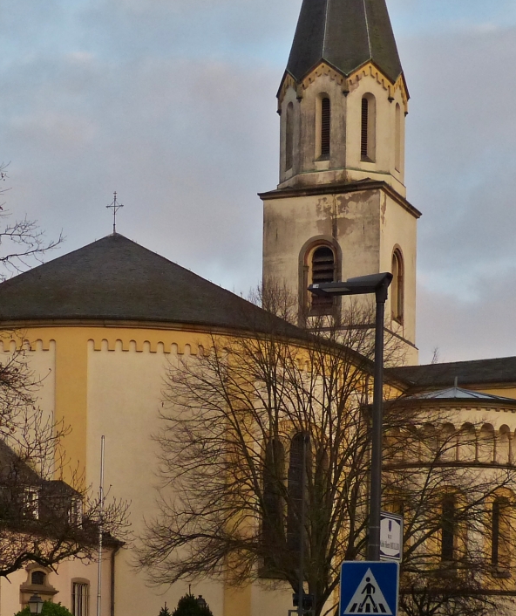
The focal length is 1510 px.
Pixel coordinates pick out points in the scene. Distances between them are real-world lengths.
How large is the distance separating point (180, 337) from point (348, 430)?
661cm

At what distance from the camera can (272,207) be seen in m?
62.4

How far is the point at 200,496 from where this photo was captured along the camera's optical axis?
146ft

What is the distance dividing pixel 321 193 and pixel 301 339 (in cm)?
1806

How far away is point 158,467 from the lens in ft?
154

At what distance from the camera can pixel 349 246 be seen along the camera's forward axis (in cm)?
6076

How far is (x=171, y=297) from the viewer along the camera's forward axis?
49098mm

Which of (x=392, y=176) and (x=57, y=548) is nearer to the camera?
(x=57, y=548)

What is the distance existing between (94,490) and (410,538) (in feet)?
32.2

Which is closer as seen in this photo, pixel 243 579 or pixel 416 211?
pixel 243 579

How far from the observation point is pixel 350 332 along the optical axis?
1789 inches

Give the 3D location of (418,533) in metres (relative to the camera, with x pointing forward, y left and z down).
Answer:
(46.86, -4.96, 6.96)

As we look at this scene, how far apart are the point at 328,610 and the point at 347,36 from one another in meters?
25.5

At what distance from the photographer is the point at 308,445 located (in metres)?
42.3

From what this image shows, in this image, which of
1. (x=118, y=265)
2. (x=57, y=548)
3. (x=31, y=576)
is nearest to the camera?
(x=57, y=548)

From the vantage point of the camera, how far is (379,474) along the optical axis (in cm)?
1620

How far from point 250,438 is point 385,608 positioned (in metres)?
29.0

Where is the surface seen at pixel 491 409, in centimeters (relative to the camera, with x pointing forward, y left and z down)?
(5557, -853, 372)

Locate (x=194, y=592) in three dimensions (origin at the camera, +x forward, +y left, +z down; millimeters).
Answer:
(46933, 1963, 8837)

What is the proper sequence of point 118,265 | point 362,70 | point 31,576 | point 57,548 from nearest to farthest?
point 57,548 < point 31,576 < point 118,265 < point 362,70

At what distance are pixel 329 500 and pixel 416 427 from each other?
10.7 ft

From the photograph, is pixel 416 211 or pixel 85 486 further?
pixel 416 211

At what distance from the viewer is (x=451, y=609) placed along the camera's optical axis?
49.4 m
